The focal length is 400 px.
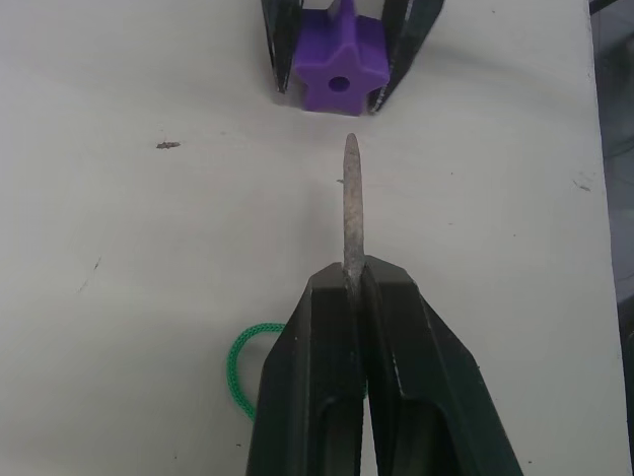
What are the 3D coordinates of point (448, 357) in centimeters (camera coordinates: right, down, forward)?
(2.1, 1.9, 6.4)

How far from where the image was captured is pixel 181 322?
0.373ft

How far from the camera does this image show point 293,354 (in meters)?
0.067

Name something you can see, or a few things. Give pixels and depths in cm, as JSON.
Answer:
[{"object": "purple block", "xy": [340, 79], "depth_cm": 13.9}]

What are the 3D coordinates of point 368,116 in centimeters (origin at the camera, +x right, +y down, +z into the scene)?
(2.0, -4.7, 15.5)

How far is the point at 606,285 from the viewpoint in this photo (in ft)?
0.463

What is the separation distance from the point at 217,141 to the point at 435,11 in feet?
0.285

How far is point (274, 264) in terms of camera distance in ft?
0.407

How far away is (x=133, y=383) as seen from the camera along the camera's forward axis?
10.5cm

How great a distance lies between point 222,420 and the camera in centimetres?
10.4

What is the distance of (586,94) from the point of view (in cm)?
17.8

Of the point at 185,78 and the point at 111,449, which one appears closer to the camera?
the point at 111,449

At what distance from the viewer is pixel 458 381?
0.061 meters

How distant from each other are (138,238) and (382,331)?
8.7cm

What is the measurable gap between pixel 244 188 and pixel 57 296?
0.063 m

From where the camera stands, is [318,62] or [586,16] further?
[586,16]

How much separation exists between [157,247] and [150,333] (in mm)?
26

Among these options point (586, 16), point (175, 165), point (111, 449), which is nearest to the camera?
point (111, 449)
